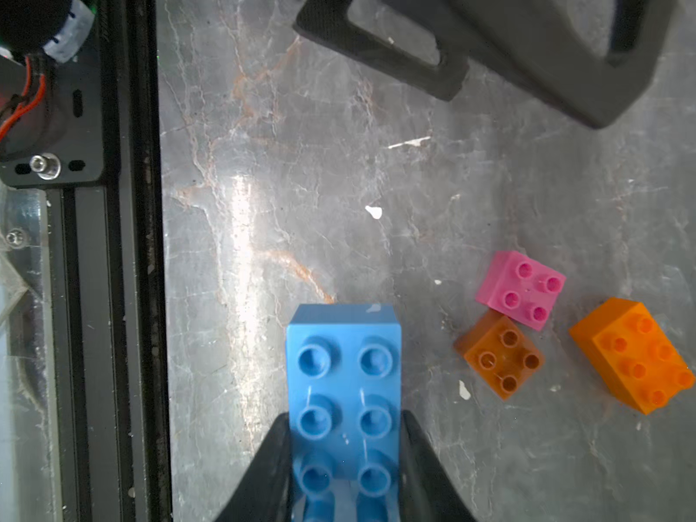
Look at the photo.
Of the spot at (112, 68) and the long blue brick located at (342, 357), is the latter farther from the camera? no
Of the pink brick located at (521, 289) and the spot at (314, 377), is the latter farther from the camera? no
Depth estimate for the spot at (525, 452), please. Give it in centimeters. About 18.1 centimeters from the camera.
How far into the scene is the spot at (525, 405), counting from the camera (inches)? The camera is 7.1 inches from the spot at (525, 405).
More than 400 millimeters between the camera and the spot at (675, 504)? no
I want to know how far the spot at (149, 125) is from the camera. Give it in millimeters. Around 188 millimeters.
